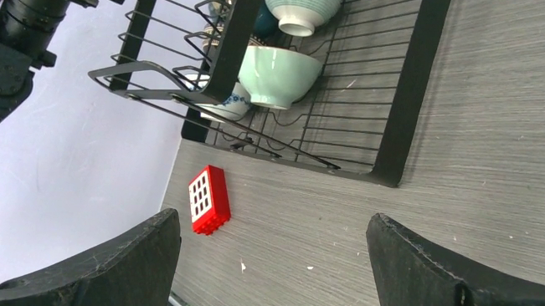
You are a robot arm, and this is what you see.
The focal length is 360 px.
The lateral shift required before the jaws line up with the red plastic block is 4 inches to the left.
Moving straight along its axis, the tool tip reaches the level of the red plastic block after 10 inches.
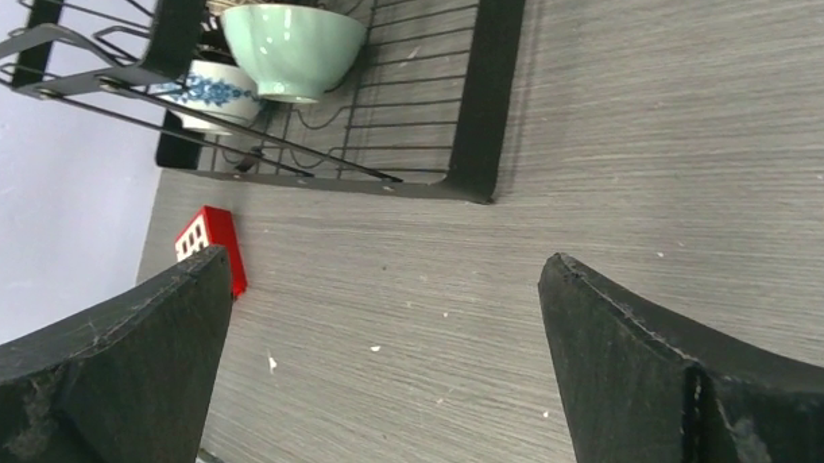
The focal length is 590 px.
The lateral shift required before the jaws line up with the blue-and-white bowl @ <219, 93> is 6 inches to the left.
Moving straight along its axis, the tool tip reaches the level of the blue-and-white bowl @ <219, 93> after 13 inches.
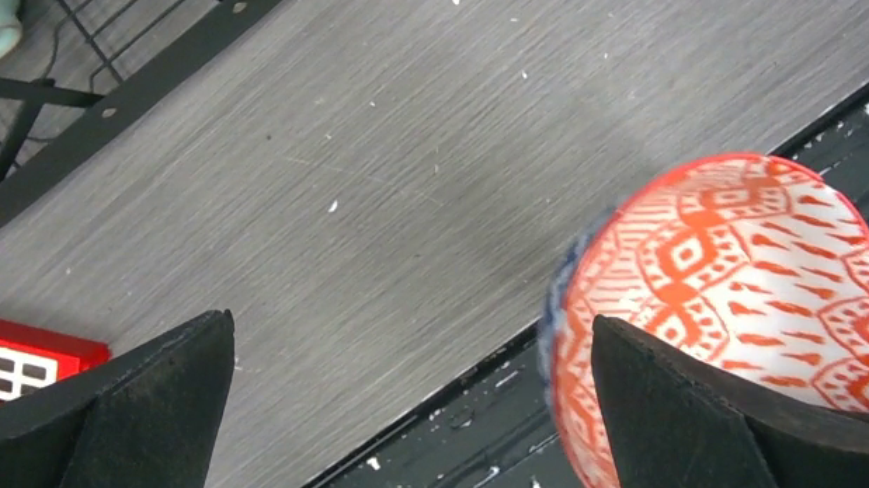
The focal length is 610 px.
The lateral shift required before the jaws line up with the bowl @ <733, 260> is 4 inches to the right.
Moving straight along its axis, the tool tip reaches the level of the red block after 5 inches.
